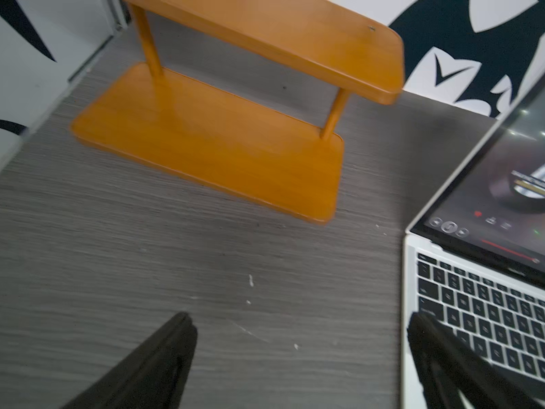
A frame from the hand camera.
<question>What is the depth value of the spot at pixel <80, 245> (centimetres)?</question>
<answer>~21.7 cm</answer>
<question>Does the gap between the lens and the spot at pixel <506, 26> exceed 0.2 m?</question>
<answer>Yes</answer>
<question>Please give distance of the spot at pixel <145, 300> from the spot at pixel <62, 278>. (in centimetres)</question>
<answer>~6.6 cm</answer>
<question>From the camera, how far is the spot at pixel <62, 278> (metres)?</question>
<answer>~0.205 m</answer>
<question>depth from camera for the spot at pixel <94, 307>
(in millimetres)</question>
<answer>~199 mm</answer>
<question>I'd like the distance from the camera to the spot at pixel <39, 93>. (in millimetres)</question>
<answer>~324 mm</answer>
